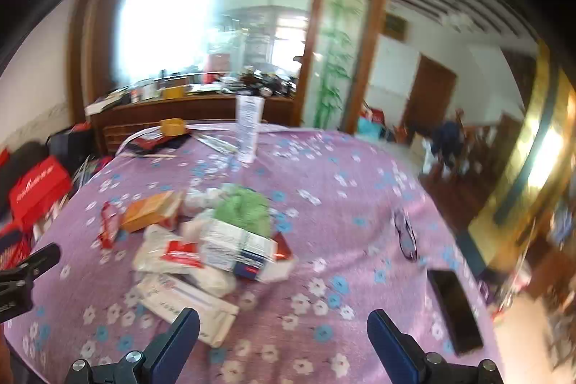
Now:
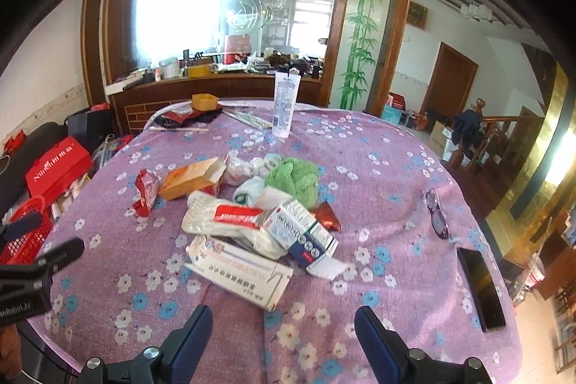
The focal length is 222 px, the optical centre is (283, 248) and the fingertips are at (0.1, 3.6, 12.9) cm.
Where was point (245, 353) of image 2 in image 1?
out of view
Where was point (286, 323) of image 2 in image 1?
[230, 360]
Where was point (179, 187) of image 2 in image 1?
[139, 220]
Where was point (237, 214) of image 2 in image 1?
[185, 251]
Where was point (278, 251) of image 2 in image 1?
[224, 288]
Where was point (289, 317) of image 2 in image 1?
[233, 354]
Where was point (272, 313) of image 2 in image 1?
[217, 350]
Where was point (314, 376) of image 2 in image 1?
out of view
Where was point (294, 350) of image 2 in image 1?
out of view
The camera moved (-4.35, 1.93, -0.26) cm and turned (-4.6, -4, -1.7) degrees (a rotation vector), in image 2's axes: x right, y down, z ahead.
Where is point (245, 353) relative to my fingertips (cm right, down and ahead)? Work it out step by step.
Same point in image 1: out of view, so can't triangulate
Depth: about 19.0 cm
Right of the camera: about -3.6 cm
Down from the camera: about 9.9 cm
Offset = (right, down, depth) - fingertips = (-3.6, 9.9, 19.0) - (0.1, 3.6, 12.9) = (-3.7, 6.3, 6.1) cm
Would the fingertips close on that exact spot? no
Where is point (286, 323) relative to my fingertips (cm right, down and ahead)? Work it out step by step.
Same point in image 1: (230, 360)
Lens distortion: too large to triangulate
Depth: about 20.8 cm
Right of the camera: about 0.3 cm
Down from the camera: about 7.3 cm
Offset = (right, down, depth) - fingertips = (0.3, 7.3, 20.8) - (0.1, 3.6, 12.9) = (0.2, 3.7, 7.9) cm
Would the fingertips close on that exact spot? no
